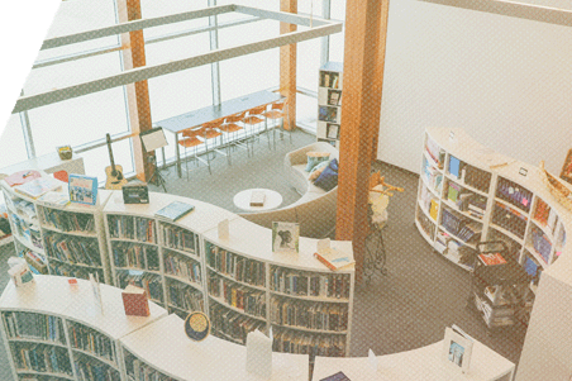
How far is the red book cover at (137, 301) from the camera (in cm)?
623.4
